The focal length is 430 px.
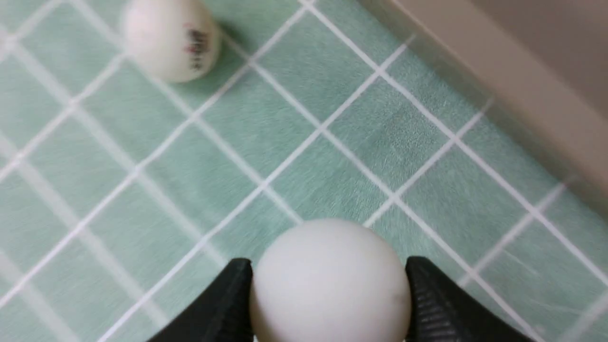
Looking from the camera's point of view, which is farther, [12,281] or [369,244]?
[12,281]

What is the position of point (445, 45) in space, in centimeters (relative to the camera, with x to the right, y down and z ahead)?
(3.4, -3.4, 11.2)

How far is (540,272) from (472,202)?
0.136 feet

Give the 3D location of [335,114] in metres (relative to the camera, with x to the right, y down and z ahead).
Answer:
(0.010, -0.030, 0.202)

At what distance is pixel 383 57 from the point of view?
203 mm

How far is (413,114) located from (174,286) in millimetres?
136

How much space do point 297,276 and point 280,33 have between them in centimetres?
14.3

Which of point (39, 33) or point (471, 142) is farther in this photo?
point (39, 33)

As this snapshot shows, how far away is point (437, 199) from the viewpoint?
195 millimetres

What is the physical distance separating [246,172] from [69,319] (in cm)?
10.7

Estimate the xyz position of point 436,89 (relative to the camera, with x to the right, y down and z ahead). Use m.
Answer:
(0.057, -0.041, 0.200)

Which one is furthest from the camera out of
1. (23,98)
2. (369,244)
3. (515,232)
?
(23,98)

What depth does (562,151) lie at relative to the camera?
10.8 cm

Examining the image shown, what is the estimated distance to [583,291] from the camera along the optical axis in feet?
0.612

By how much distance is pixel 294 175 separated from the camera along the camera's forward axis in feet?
0.657

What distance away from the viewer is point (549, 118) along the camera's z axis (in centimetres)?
10.9

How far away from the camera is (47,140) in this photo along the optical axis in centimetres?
21.1

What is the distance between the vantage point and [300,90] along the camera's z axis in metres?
0.204

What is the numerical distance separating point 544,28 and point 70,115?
8.94 inches

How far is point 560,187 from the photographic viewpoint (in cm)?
19.1

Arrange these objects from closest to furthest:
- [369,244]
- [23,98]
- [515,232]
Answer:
[369,244]
[515,232]
[23,98]

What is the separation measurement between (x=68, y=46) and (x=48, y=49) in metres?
0.011
